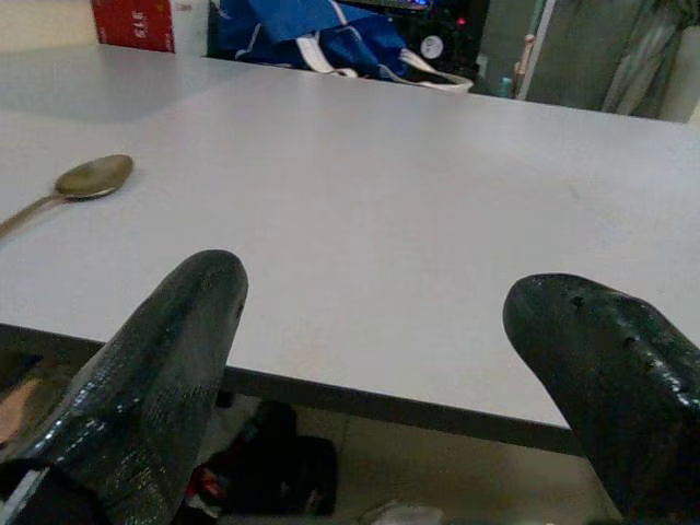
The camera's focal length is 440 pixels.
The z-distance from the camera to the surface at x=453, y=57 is 1.003 meters.
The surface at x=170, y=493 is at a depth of 0.065 meters.
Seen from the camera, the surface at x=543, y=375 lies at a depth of 0.091 meters.
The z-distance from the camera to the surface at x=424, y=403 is 0.171 meters.
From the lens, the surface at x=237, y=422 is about 0.753 meters away.
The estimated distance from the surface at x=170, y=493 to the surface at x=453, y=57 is 1.089 meters.
